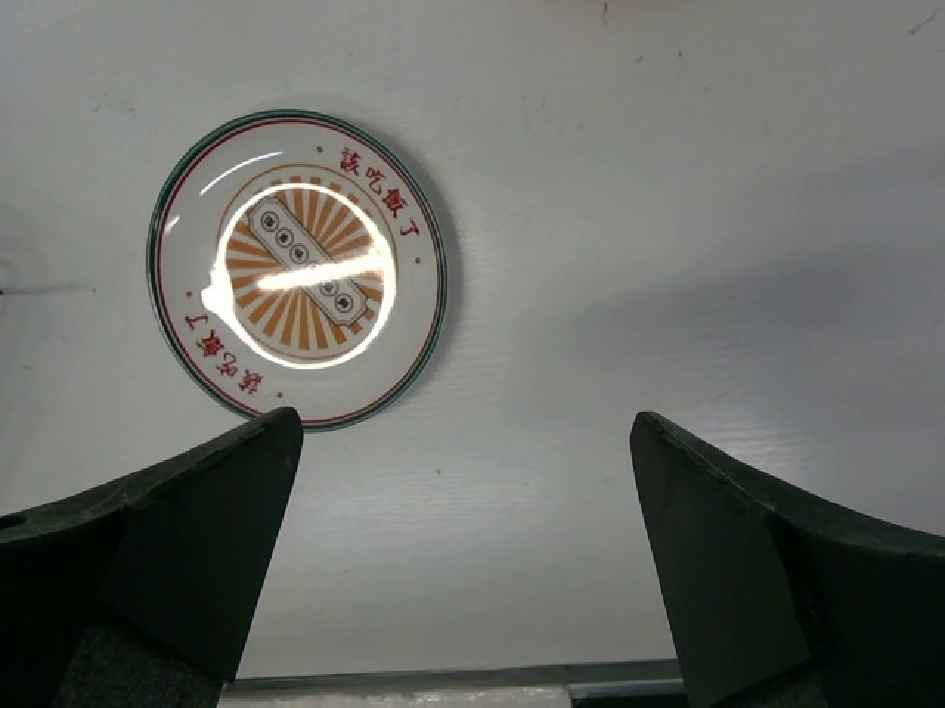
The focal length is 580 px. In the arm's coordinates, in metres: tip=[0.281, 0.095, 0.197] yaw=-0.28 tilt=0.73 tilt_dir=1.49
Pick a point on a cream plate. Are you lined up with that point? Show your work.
Cream plate: pixel (297, 261)
Spot straight below the gripper: (534, 333)
Offset right in the picture ~ -0.138 m
Offset up in the picture ~ 0.039 m
Picture right, in the arm's axes = (cos(yaw), sin(yaw)) = (cos(-0.28), sin(-0.28)) = (0.961, -0.276)
Picture up, in the arm's axes = (-sin(yaw), cos(yaw)) = (0.276, 0.961)
Move = offset right * picture right + offset up * picture up = -0.138 * (0.961, -0.276) + 0.039 * (0.276, 0.961) = (-0.122, 0.076) m
New position = tip + move = (0.281, 0.095) + (-0.122, 0.076) = (0.159, 0.171) m
Distance to move = sqrt((-0.122)**2 + 0.076**2) = 0.144 m
Lined up (within 0.02 m)? 0.144 >= 0.02, so no
